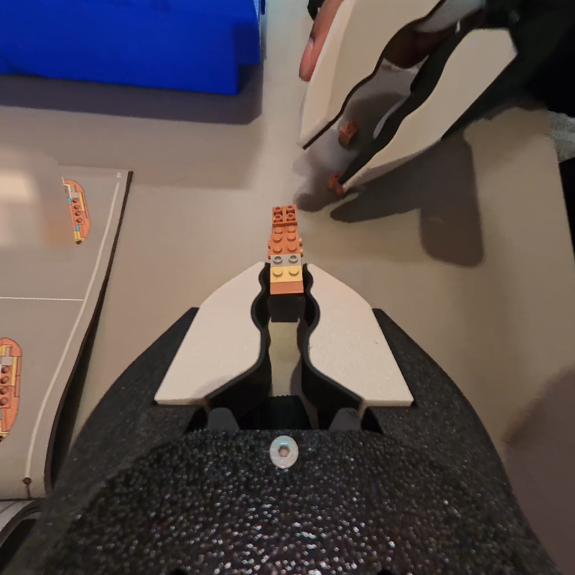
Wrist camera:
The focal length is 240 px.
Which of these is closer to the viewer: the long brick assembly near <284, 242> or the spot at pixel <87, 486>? the spot at pixel <87, 486>
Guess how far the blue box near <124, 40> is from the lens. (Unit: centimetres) 16.0 centimetres
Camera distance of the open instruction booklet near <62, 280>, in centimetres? 14.1 centimetres
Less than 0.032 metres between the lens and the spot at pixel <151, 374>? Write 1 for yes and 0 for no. 0
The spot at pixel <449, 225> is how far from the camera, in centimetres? 18.2 centimetres
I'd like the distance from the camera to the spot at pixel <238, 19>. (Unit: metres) 0.148 metres
